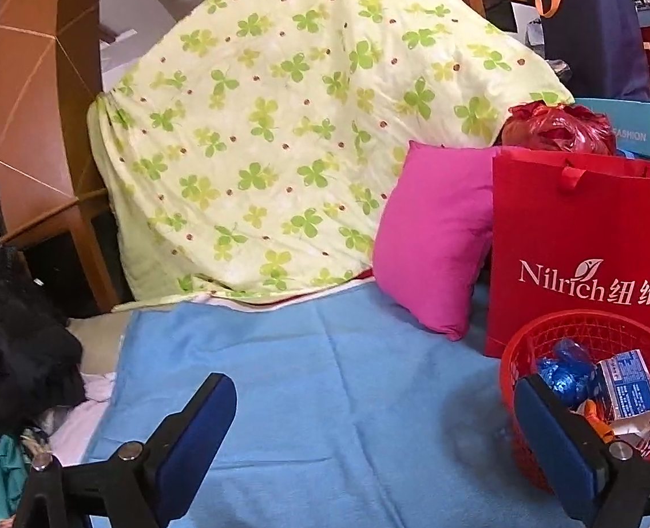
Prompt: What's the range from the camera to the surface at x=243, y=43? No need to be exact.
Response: From where the picture was taken, the surface at x=243, y=43 is about 102 centimetres away.

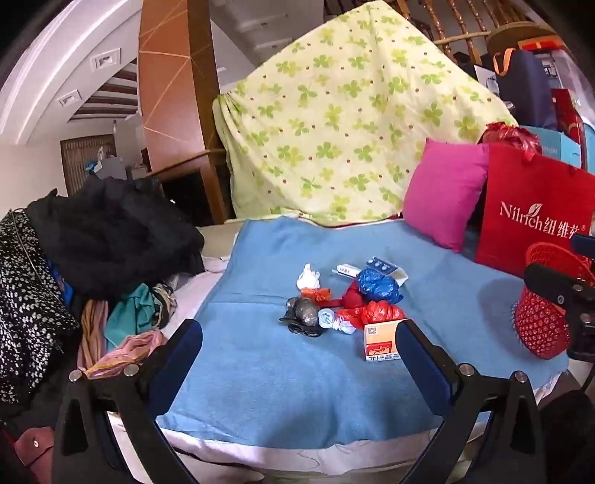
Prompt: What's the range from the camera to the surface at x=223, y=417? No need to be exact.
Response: From where the picture was taken, the surface at x=223, y=417 is about 29 centimetres away.

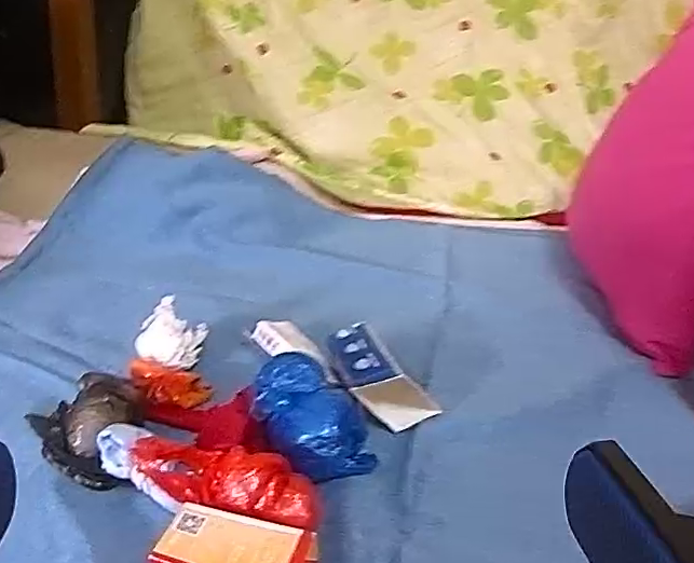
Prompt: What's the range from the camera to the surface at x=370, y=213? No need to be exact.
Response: From where the picture was taken, the surface at x=370, y=213 is about 97 centimetres away.

